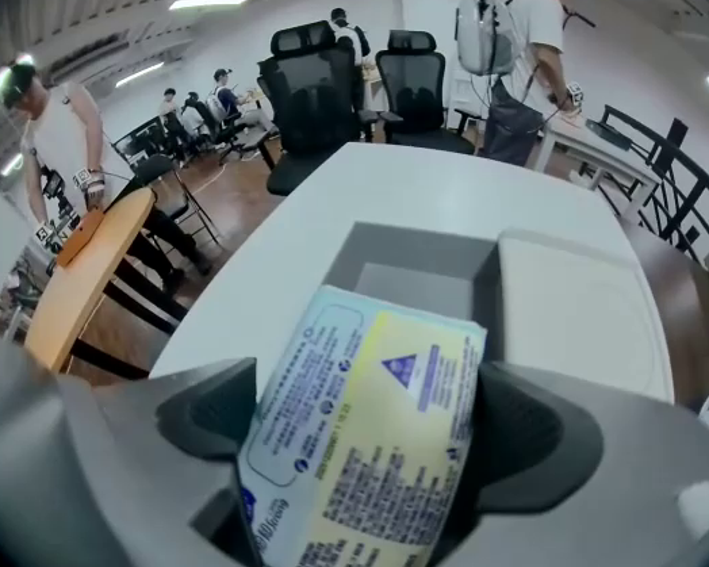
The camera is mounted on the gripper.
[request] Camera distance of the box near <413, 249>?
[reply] Roughly 17.4cm
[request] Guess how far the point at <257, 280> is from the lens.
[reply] Roughly 22.8cm
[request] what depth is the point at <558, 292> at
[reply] Roughly 9.4cm
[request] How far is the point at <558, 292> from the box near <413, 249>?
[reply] Roughly 11.6cm
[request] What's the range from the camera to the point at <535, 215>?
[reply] Roughly 21.7cm
